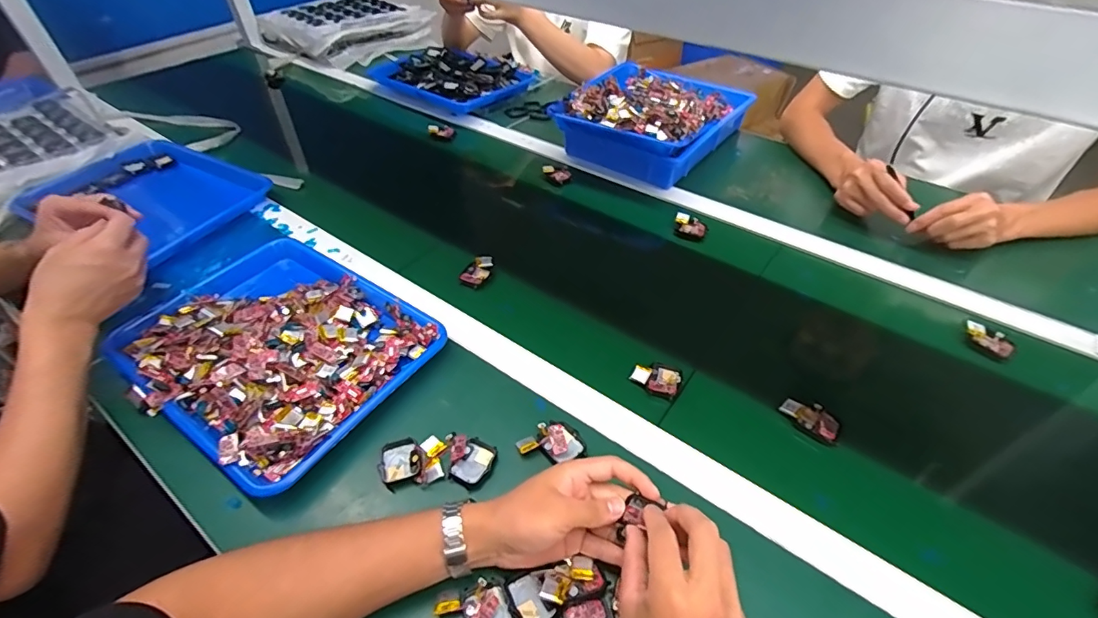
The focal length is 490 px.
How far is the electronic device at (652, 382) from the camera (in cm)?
55.6
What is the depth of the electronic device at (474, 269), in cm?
68.1
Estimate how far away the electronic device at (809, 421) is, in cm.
51.6
